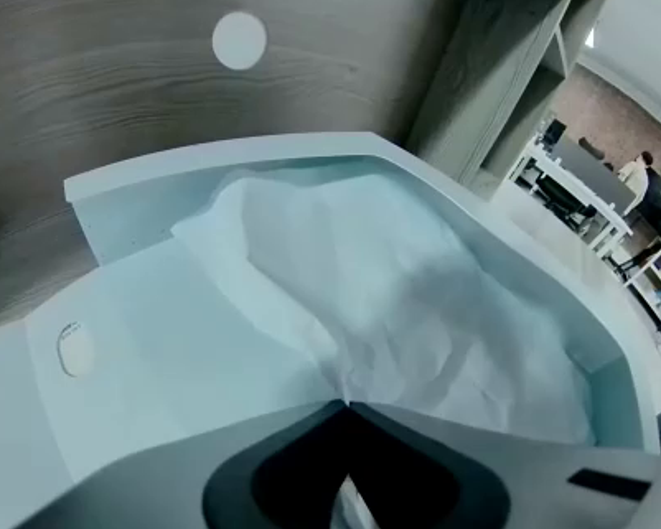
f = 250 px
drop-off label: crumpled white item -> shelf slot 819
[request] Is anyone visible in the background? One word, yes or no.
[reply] Yes
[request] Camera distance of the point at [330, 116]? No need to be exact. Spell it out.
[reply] Twenty-eight centimetres
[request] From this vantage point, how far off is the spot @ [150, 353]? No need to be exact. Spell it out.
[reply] Eleven centimetres
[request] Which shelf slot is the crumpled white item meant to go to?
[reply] Shelf slot 819
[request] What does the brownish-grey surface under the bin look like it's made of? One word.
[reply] Wood
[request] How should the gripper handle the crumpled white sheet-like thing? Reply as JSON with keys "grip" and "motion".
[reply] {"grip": "pinch a raised fold gently", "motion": "lift slowly straight up so it doesn't tear or snag on the rim"}
